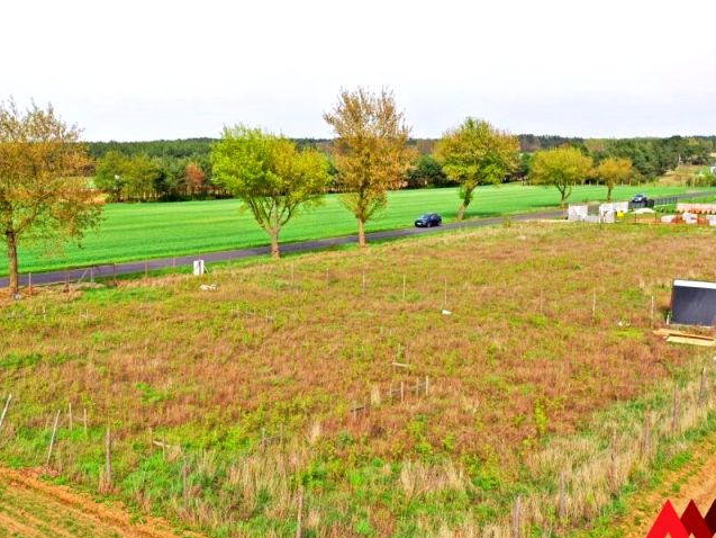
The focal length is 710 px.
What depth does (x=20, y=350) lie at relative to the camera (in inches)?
948

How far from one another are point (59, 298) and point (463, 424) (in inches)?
927

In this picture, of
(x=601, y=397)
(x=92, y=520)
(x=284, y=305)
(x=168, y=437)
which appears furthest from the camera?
(x=284, y=305)

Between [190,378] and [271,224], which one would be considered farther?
[271,224]

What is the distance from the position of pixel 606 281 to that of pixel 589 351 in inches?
621

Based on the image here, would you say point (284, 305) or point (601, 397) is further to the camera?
point (284, 305)

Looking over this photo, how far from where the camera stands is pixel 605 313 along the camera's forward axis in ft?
104

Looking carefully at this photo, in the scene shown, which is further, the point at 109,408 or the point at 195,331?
the point at 195,331

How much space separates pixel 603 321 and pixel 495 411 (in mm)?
13020

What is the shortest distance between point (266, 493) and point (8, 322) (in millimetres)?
19316

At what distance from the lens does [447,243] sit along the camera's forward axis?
57711 millimetres

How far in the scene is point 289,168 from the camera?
51.7 metres

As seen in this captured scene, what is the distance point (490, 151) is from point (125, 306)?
55.7 metres

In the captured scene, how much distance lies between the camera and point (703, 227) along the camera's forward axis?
68.9 metres

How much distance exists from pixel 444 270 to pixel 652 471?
93.8ft

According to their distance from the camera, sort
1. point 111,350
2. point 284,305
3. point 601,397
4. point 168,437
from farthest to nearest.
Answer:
point 284,305 > point 111,350 > point 601,397 > point 168,437

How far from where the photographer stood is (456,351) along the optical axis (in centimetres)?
2489

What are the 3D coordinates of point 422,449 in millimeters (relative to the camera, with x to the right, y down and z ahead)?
(1459, 4158, 16360)

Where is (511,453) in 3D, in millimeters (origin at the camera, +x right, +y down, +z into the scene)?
(3467, 4173, 16294)

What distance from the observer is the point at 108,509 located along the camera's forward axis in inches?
529

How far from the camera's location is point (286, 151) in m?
52.6

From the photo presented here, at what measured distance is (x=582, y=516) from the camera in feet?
45.0

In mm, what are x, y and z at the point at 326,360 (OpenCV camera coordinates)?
(-1066, 3068, 23572)
